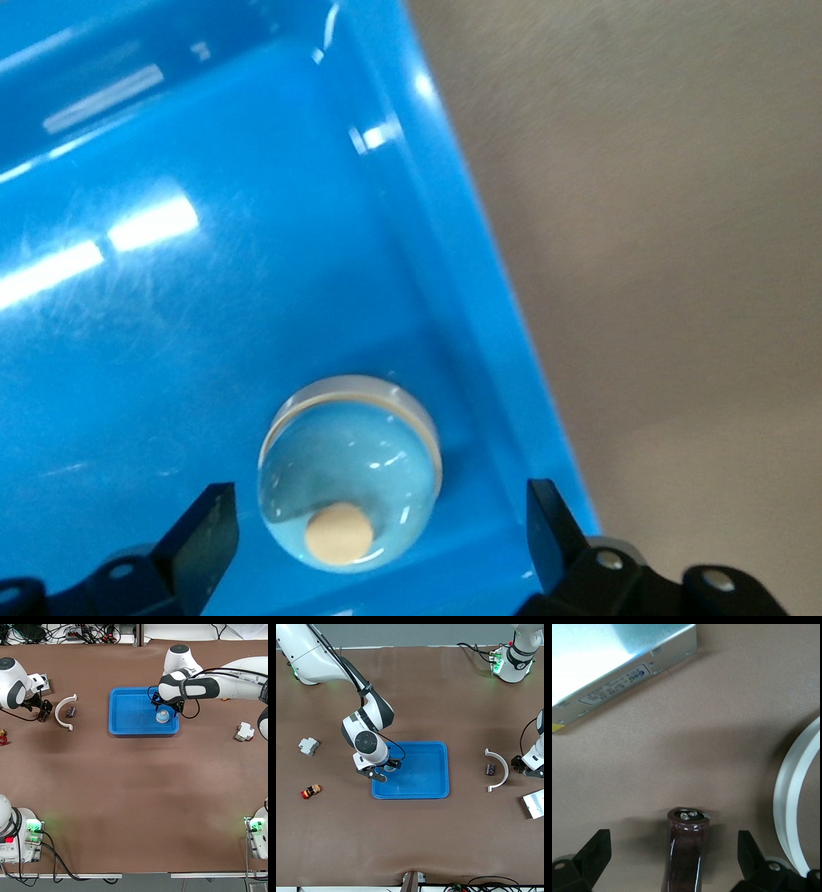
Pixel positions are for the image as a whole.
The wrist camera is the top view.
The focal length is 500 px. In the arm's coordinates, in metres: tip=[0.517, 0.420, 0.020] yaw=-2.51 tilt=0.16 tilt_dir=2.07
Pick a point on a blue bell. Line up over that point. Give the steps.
Blue bell: pixel (350, 469)
Spot straight below the gripper: (380, 491)
Gap right in the picture: about -0.007 m
Gap up in the picture: about 0.019 m
Picture right, in the arm's axes = (cos(yaw), sin(yaw)) = (cos(-2.51), sin(-2.51)) = (-0.807, -0.590)
Picture up, in the arm's axes = (-sin(yaw), cos(yaw)) = (0.590, -0.807)
Move = gap right * picture right + gap up * picture up = -0.007 * (-0.807, -0.590) + 0.019 * (0.590, -0.807) = (0.017, -0.011) m
Target = tip + move = (0.517, 0.420) + (0.017, -0.011) = (0.534, 0.409) m
Length of the move = sqrt(0.017^2 + (-0.011)^2) = 0.02025 m
Lined up before the move (within 0.02 m)? 0.02025 >= 0.02, so no
